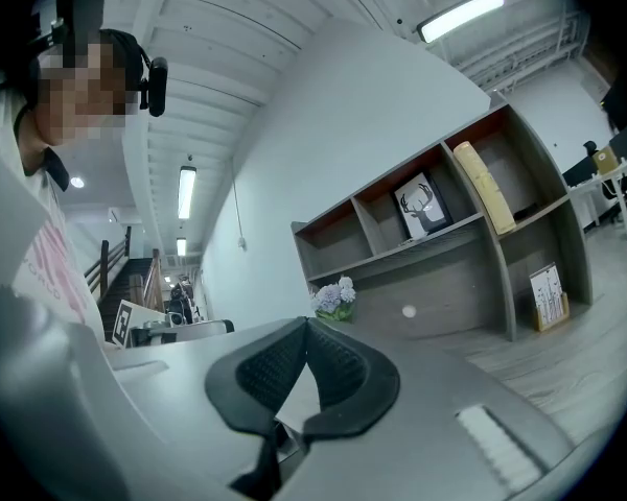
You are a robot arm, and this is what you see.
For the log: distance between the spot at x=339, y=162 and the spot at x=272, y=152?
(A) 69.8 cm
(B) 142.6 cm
A
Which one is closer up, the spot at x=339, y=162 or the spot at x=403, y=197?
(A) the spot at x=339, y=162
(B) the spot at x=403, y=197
B
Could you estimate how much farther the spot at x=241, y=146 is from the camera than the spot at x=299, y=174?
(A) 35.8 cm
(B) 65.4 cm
B
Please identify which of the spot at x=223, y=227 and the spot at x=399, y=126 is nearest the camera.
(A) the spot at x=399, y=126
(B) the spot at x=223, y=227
A
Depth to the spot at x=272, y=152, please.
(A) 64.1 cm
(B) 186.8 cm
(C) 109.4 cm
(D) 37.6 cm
C
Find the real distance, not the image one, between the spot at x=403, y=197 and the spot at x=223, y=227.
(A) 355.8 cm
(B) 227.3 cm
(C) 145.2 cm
B
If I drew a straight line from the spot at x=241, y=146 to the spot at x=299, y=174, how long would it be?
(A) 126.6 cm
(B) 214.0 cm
A
